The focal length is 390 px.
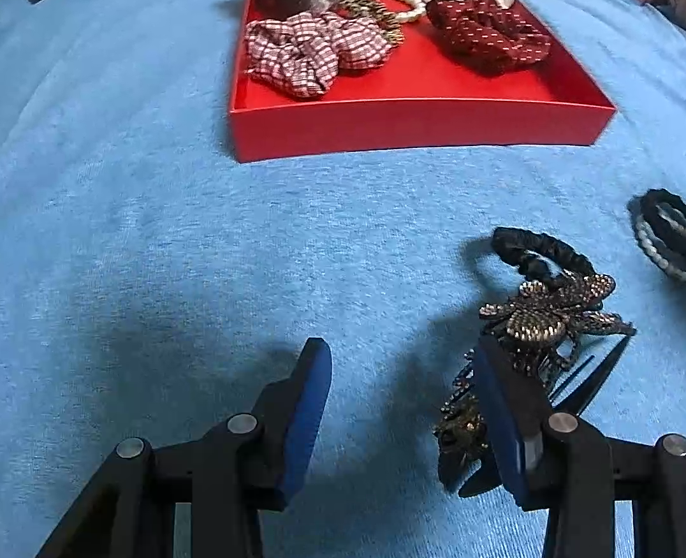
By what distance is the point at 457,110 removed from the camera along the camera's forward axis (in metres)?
0.185

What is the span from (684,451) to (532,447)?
0.036m

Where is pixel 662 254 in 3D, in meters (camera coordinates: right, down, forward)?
(0.185, -0.010, 0.173)

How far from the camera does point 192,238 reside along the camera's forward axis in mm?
173

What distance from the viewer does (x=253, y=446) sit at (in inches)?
3.07

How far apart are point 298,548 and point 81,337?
0.124 metres

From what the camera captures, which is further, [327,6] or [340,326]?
[327,6]

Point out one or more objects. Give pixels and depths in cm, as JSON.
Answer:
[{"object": "black scrunchie", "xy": [538, 252], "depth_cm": 15.7}, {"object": "beaded brooch-like clips", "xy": [554, 315], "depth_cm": 12.8}, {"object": "red tray", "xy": [420, 127], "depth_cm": 19.3}]

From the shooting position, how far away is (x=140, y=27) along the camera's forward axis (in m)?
0.271

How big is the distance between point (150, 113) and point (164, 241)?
102mm

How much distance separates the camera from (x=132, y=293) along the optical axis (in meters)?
0.159

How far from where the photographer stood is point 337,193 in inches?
7.45

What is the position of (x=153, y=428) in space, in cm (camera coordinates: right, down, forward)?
(-7.5, 5.8, 13.3)

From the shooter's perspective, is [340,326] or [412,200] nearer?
[340,326]

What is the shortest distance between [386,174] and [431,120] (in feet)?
0.124

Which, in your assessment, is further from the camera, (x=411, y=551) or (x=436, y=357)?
(x=436, y=357)

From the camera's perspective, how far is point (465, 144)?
208mm

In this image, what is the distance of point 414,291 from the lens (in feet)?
0.543
